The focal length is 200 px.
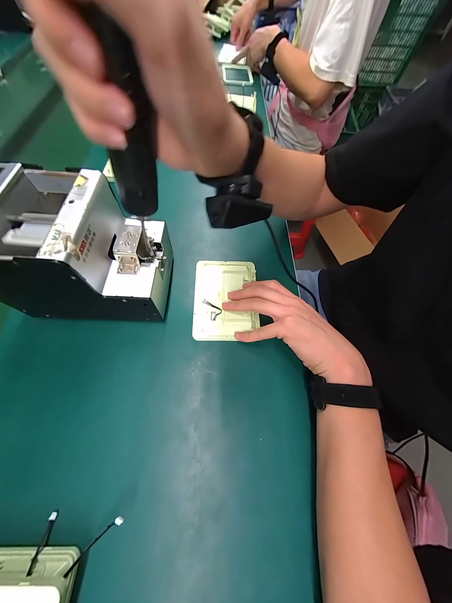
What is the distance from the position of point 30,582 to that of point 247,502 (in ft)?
0.626

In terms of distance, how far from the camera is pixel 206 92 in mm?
113

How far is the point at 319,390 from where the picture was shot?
0.717ft

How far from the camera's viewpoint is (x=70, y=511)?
20.5cm

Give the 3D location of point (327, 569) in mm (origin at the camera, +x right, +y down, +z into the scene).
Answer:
(86, 226, 169)

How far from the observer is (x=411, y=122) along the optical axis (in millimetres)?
207

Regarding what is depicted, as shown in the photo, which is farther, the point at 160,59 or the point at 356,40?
the point at 356,40

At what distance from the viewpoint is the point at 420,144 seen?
0.685ft

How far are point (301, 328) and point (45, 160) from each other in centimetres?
76.6

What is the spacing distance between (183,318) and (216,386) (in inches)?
4.27

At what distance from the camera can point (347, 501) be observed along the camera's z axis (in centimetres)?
17.6

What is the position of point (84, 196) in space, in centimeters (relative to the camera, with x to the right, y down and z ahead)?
(-14.4, -10.6, 20.3)

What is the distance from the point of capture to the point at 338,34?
0.481 metres

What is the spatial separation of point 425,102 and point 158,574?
53.3 cm

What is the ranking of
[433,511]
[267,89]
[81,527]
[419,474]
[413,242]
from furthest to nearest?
[267,89] → [419,474] → [433,511] → [413,242] → [81,527]

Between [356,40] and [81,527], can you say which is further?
[356,40]

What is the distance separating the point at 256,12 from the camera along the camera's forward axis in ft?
2.363

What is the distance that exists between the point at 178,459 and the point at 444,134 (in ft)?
1.429

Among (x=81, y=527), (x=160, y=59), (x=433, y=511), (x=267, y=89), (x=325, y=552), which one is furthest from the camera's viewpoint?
(x=267, y=89)

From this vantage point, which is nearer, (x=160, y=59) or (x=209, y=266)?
(x=160, y=59)

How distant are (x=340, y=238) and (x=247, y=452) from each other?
40.71 inches

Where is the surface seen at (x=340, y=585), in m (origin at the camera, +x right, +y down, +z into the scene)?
(0.090, 0.222, 0.157)

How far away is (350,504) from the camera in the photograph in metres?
0.174
